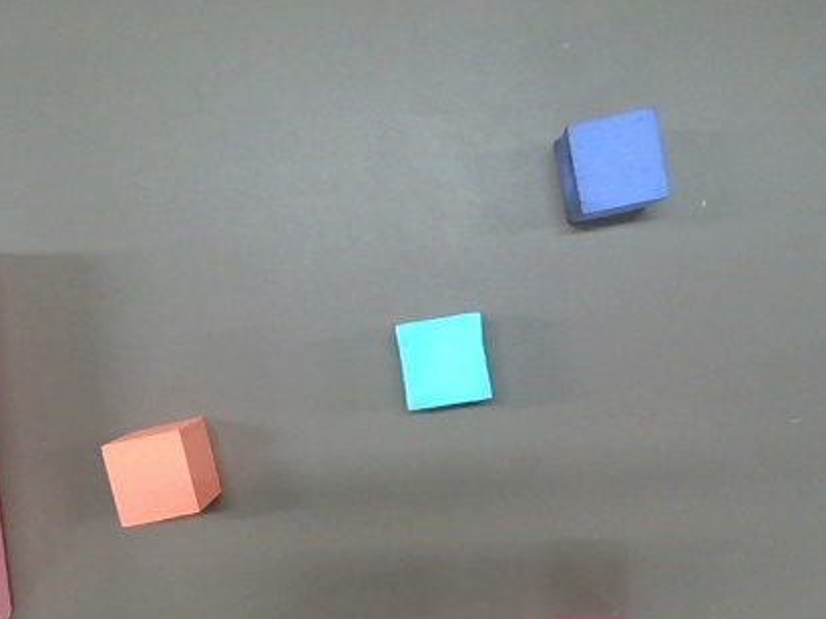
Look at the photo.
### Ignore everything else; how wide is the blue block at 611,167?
7 centimetres.

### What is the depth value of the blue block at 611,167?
51 centimetres.

